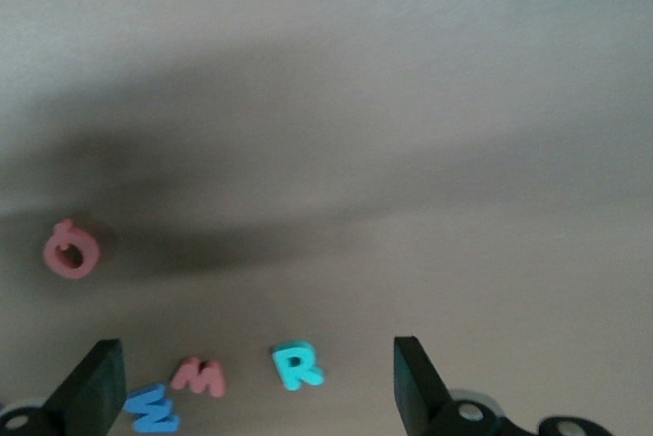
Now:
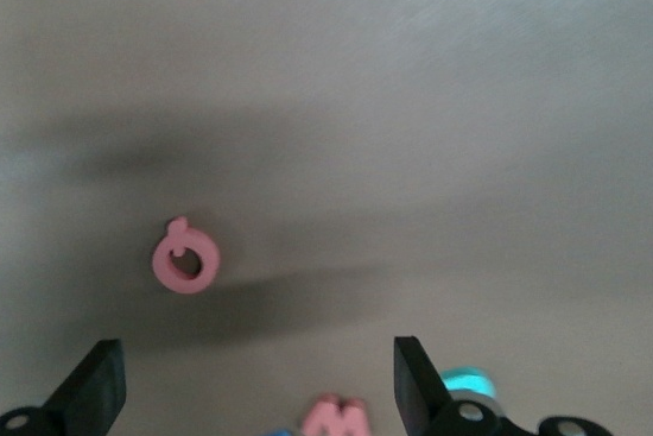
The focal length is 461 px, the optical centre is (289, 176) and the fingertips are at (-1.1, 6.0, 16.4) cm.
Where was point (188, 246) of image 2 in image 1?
[71, 243]
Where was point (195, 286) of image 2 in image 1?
[80, 273]
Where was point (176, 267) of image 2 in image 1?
[63, 259]
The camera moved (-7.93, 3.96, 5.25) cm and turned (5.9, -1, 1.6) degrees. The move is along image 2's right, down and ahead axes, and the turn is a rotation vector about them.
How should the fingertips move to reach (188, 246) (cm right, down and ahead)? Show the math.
Match in image 1: (71, 243)
Lens distortion: small
Without the rotation = (71, 243) rotated by (-5.9, 1, -1.6) degrees = (79, 298)
Disparity in x = 79 - 188 = -109 px
Pixels from centre = 79 - 289 = -210 px
Depth = (focal length * move right - pixels from centre * move ahead) / disparity = (461 * (-7.93) - (-210) * 5.25) / (-109) = (-3655.73 - (-1102.5)) / (-109) = -2553.23 / (-109) = 23.4 cm
Right of the camera = (x - centre x) * depth / focal length = (188 - 289) * 23.4 / 461 = -5.1 cm
Down from the camera = (y - centre y) * depth / focal length = (246 - 176) * 23.4 / 461 = 3.6 cm
From the fingertips = (right, down, depth) - fingertips = (-5.1, 3.6, 23.4) - (-1.1, 6.0, 16.4) = (-4.0, -2.4, 7.0) cm
Between the fingers? no
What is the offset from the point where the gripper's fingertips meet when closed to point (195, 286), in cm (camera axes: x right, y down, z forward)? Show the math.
Match in image 1: (80, 273)
Lens distortion: small
Without the rotation = (80, 273) rotated by (-5.9, 1, -1.6) degrees = (87, 329)
Disparity in x = 87 - 195 = -108 px
Pixels from centre = 87 - 289 = -202 px
Depth = (focal length * move right - pixels from centre * move ahead) / disparity = (461 * (-7.93) - (-202) * 5.25) / (-108) = (-3655.73 - (-1060.5)) / (-108) = -2595.23 / (-108) = 24.0 cm
Right of the camera = (x - centre x) * depth / focal length = (195 - 289) * 24.0 / 461 = -4.9 cm
Down from the camera = (y - centre y) * depth / focal length = (286 - 176) * 24.0 / 461 = 5.7 cm
From the fingertips = (right, down, depth) - fingertips = (-4.9, 5.7, 24.0) - (-1.1, 6.0, 16.4) = (-3.8, -0.3, 7.6) cm
Between the fingers? no
